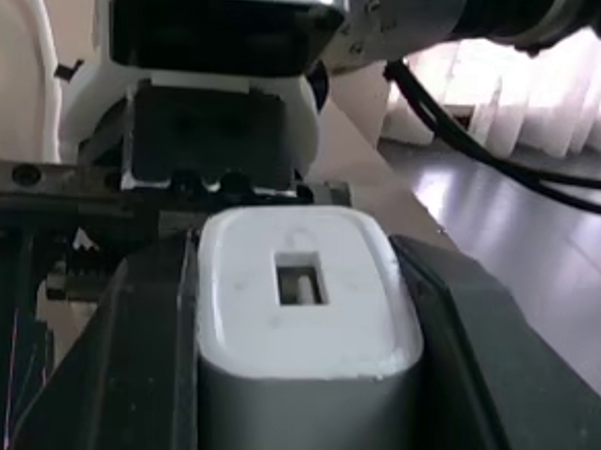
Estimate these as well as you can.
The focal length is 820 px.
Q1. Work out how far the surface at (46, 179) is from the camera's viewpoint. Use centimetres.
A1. 16.8 centimetres

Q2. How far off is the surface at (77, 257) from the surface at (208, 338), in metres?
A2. 0.103 metres

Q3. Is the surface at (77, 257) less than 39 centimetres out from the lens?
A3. yes

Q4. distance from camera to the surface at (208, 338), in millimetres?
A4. 78 millimetres

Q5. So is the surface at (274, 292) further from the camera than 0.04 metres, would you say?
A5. yes

